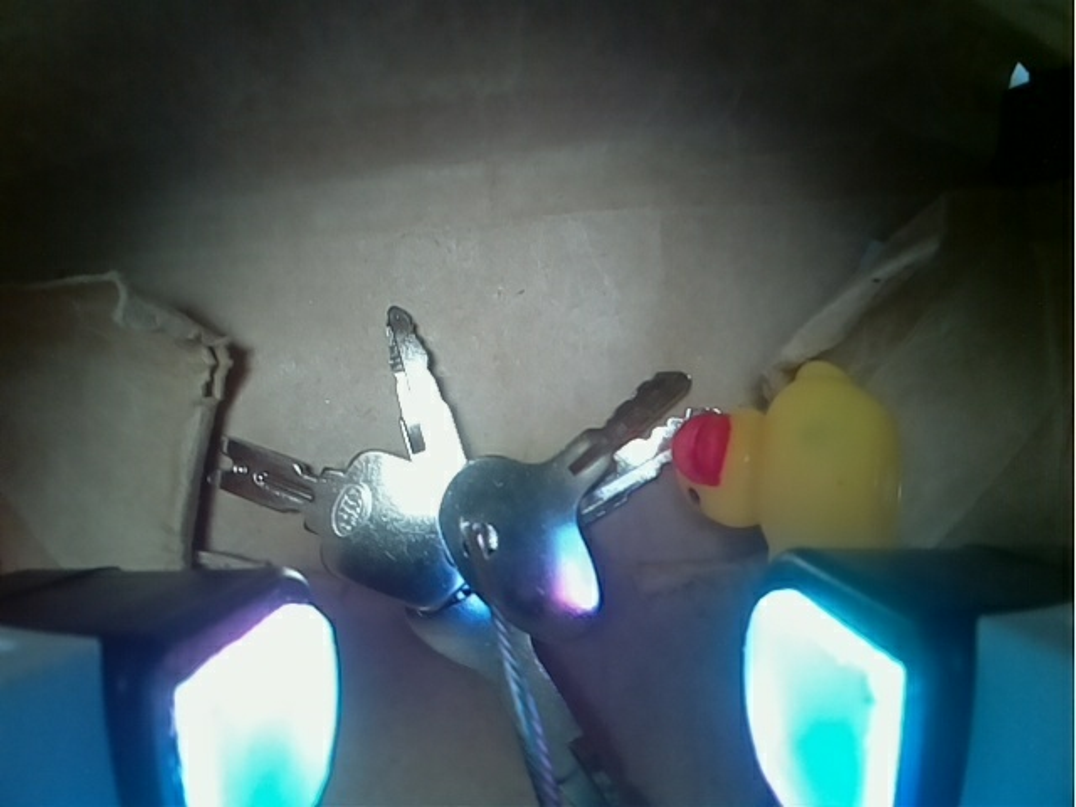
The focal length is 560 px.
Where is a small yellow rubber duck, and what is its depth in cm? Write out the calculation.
Pixel: (809, 469)
Endpoints: (675, 466), (898, 450)
Apparent size = sqrt((898 - 675)**2 + (466 - 450)**2) = 224 px
Real size ~ 3.0 cm
Depth = focal length * real size / apparent size = 560 * 3.0 / 224 = 7.5 cm
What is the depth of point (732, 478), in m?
0.077
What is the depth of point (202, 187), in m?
0.098
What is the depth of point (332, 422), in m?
0.099
